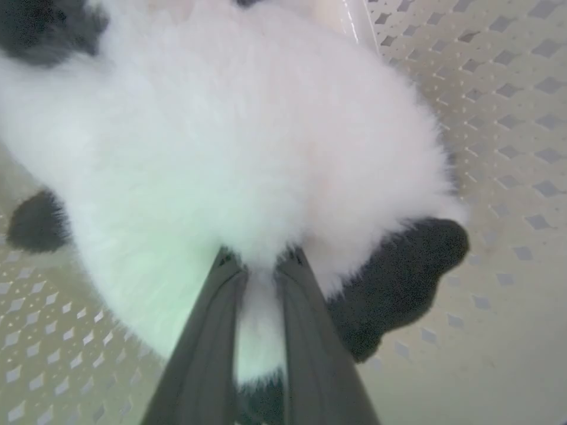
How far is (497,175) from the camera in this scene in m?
0.138

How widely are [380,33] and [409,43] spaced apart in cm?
1.9

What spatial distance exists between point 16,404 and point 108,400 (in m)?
0.039

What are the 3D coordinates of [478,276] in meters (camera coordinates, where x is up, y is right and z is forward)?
(-0.029, 0.087, 0.134)

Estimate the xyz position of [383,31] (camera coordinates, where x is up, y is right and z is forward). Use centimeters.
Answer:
(11.0, 6.0, 17.4)

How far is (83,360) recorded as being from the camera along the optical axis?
144 millimetres

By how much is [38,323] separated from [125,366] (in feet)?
0.183

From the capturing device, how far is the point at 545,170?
0.117 metres

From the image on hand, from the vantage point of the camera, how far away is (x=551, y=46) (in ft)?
0.350

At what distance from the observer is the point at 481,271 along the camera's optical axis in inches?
5.25

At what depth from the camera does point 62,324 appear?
15.5 centimetres

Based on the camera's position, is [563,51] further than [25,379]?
No

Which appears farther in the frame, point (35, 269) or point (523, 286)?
point (35, 269)

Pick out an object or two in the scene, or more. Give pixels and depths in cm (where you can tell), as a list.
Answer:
- white toy [224, 147]
- cream basket [512, 118]: 12.8 cm

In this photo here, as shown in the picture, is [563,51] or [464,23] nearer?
[563,51]

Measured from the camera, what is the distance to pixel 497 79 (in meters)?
0.131

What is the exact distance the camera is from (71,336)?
0.504 feet
